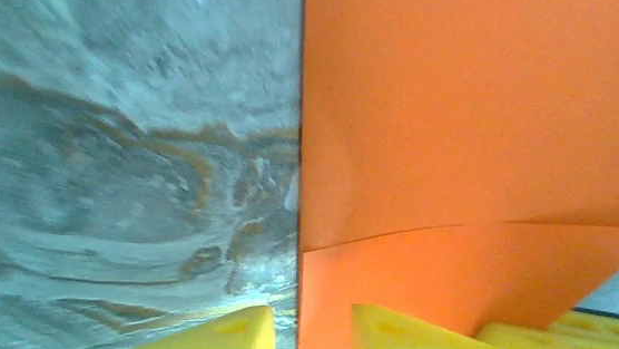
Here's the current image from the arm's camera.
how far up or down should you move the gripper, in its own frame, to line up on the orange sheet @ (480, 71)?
Go 47 millimeters up.

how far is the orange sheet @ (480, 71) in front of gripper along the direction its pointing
Estimated 32 millimeters.

